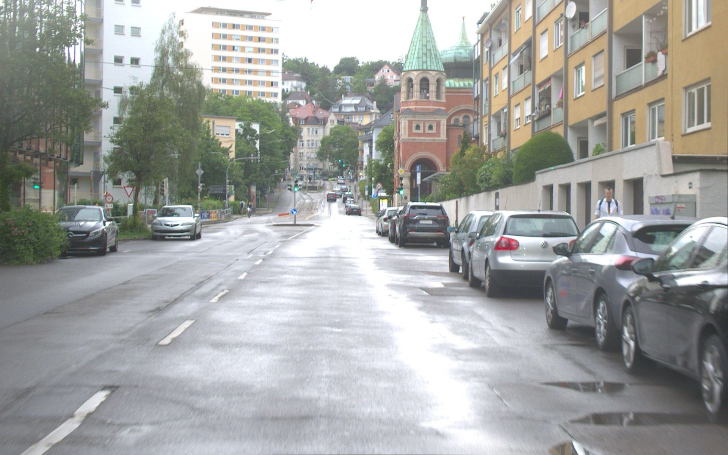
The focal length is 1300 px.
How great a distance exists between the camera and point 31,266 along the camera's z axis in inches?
1031

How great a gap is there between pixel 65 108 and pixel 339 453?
27.4 metres

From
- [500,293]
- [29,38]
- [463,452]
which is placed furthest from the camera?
[29,38]

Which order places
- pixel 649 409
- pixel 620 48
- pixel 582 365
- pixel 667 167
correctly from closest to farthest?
pixel 649 409
pixel 582 365
pixel 667 167
pixel 620 48

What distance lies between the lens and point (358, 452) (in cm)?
777

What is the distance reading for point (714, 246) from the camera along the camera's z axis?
33.1 feet

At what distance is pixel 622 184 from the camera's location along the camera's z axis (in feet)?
97.1

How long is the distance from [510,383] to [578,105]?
4845 centimetres

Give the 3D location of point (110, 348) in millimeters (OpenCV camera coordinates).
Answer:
(-2487, 1233, 12873)

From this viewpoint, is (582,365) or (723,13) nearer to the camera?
(582,365)

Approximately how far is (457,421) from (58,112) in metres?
25.2

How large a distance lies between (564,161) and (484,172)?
21009 millimetres

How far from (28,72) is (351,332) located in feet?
64.0

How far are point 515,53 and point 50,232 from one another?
5191cm

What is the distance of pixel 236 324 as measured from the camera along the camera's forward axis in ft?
49.7

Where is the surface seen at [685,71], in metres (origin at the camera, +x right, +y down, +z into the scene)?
(9.86, -4.58, 39.49)

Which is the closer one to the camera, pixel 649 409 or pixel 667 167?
pixel 649 409

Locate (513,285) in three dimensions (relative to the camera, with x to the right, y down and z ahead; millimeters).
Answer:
(2500, 1022, 21433)

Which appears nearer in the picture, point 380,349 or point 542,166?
point 380,349

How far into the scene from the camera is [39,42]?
31496mm

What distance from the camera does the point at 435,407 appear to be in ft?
31.4

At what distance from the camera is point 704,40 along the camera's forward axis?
37701mm

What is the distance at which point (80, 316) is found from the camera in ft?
51.7
